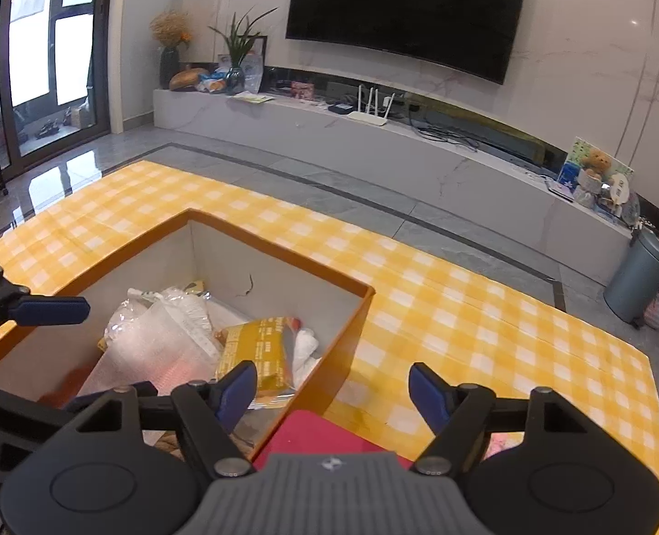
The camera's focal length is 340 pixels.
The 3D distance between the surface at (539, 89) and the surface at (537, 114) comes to 0.14 m.
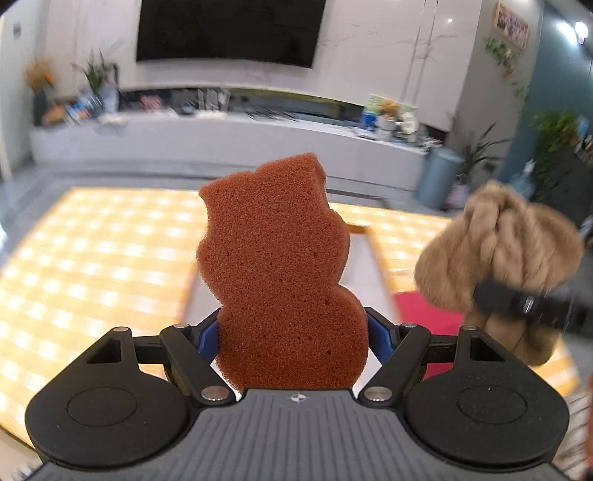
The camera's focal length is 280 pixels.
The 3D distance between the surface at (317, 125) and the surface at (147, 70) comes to 1.30 m.
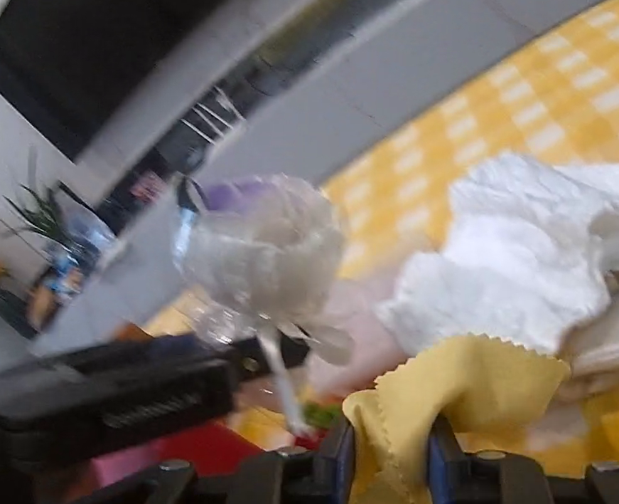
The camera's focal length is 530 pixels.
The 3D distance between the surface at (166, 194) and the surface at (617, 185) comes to 2.03 m.
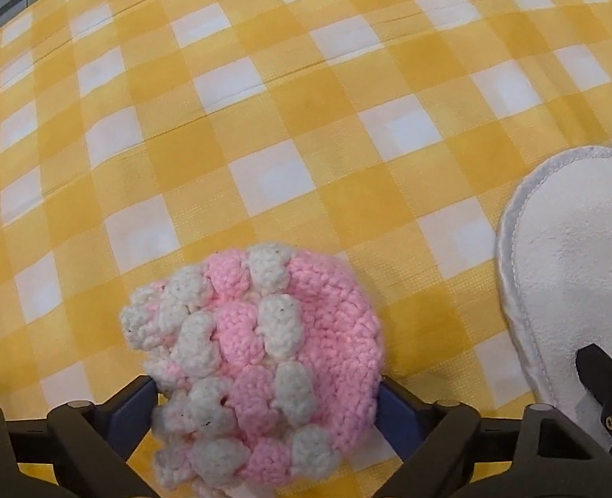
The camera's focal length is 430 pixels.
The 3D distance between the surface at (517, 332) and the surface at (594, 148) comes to 0.10 m.
